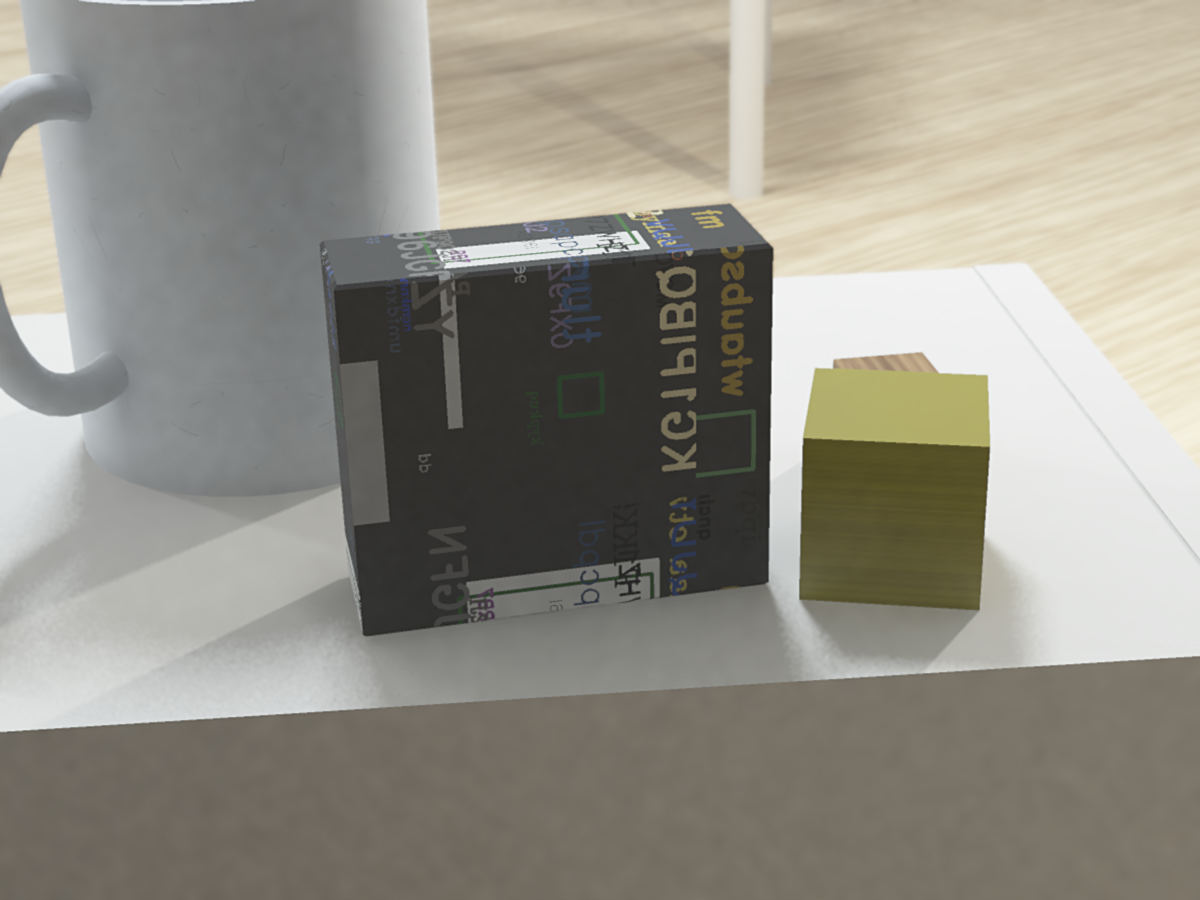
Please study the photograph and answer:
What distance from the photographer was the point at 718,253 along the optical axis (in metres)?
0.375

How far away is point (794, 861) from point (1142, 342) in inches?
39.99

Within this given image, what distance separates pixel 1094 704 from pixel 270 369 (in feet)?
0.635

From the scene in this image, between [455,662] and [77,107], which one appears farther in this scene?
[77,107]

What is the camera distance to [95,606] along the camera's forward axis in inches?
16.04

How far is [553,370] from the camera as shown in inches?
14.87

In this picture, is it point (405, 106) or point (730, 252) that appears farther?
point (405, 106)

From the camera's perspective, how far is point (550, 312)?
373mm

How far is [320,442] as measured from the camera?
0.452 meters

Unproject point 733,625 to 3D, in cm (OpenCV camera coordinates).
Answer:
(2.7, 3.5, 39.4)

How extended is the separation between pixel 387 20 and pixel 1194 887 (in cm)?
25.2

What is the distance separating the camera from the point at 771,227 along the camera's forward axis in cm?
158.2

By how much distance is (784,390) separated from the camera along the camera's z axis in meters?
0.503

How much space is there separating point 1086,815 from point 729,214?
14.1 cm

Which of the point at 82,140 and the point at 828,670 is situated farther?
the point at 82,140

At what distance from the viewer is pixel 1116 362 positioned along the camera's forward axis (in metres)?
1.307

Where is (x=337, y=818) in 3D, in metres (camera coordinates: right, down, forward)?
(-0.051, 0.072, 0.379)

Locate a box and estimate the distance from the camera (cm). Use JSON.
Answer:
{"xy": [551, 413], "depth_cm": 38.1}
